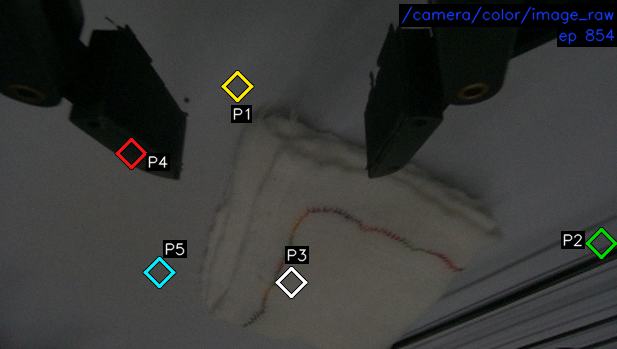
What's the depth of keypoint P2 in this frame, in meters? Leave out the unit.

0.179

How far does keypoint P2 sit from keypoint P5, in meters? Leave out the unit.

0.276

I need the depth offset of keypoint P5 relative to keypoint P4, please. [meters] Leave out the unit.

0.139

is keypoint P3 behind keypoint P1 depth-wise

Yes.

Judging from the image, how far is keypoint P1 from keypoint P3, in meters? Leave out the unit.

0.117

